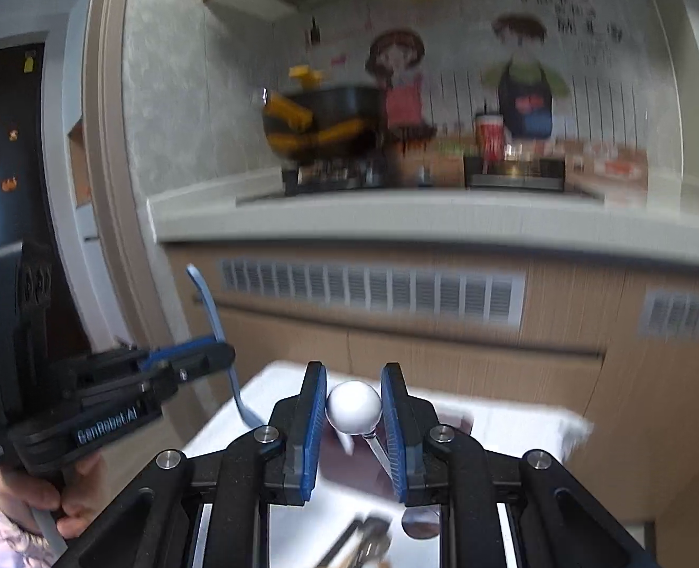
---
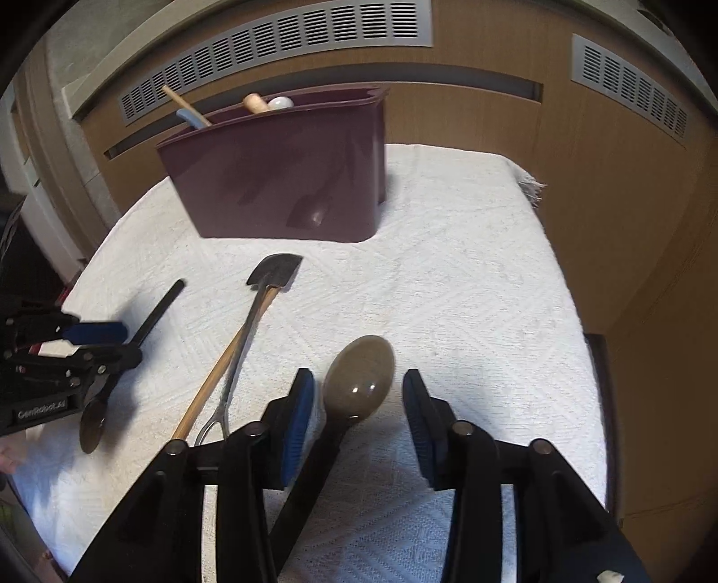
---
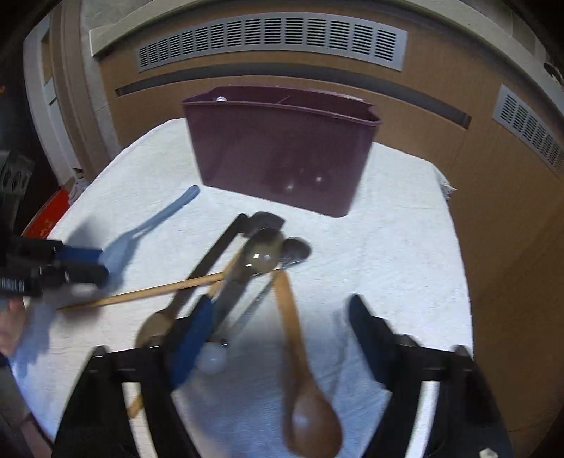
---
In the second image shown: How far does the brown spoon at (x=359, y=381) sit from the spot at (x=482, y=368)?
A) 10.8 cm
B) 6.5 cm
B
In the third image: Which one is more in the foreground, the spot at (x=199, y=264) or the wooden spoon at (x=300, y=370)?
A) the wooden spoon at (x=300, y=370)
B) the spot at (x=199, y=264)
A
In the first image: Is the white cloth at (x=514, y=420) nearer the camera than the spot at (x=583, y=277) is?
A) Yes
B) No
B
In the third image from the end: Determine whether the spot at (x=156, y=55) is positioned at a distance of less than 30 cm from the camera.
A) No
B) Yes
A
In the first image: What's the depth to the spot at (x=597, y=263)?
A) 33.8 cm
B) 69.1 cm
A
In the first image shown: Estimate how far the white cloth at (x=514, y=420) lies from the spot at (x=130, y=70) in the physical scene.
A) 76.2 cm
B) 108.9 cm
B
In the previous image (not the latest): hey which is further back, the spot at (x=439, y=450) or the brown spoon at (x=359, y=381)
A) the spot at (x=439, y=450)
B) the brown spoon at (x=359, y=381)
B
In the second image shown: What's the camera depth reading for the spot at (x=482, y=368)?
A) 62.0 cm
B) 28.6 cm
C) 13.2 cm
C
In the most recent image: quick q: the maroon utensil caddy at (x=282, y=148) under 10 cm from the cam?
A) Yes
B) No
B
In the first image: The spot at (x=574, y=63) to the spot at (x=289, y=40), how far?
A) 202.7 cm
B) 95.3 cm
B
